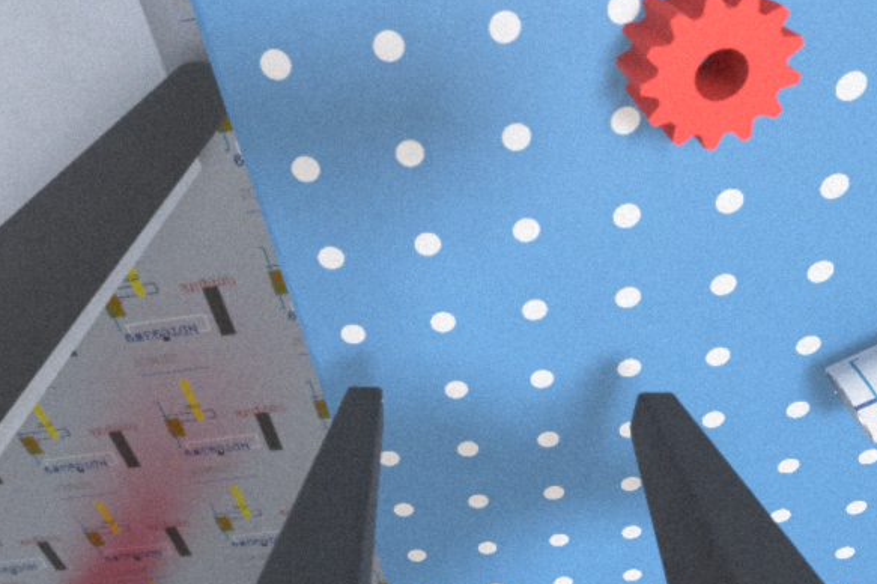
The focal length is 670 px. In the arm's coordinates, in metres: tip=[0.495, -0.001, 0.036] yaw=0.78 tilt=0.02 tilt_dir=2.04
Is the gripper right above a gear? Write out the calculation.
Gear: at (721, 74)
Where the gripper would land: (500, 347)
Error right in the image ≈ 0.032 m
Error up in the image ≈ 0.067 m
Image right, in the arm's axes = (cos(yaw), sin(yaw)) = (cos(0.78), sin(0.78)) = (0.711, 0.703)
Image up, in the arm's axes = (-sin(yaw), cos(yaw)) = (-0.703, 0.711)
Move = error right × image right + error up × image up = 0.032 × (0.711, 0.703) + 0.067 × (-0.703, 0.711) = (-0.024, 0.070) m
Target = tip + move = (0.495, -0.001) + (-0.024, 0.070) = (0.471, 0.069) m
Length of the move = √((-0.024)² + 0.070²) = 0.074 m
Lined up (within 0.02 m)? 0.074 ≥ 0.02, so no
